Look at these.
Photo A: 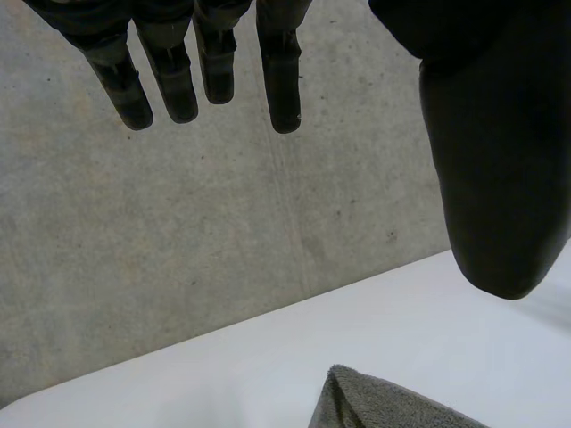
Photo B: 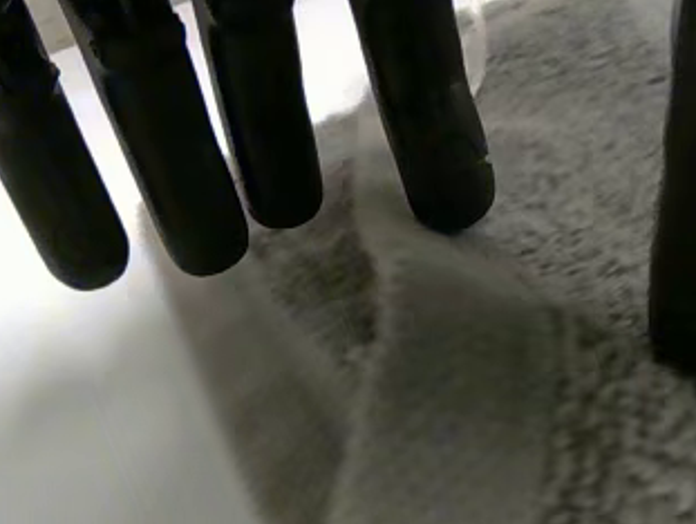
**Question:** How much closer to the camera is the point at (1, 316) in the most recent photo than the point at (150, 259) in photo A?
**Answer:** 397 millimeters.

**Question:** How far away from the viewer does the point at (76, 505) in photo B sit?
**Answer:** 148 millimeters.

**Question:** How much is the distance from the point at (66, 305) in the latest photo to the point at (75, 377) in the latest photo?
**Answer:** 33 millimeters.

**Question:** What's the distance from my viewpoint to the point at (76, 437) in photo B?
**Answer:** 164 millimeters.

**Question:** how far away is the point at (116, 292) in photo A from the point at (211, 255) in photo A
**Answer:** 172 millimeters.

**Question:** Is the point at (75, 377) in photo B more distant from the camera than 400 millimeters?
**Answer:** No.

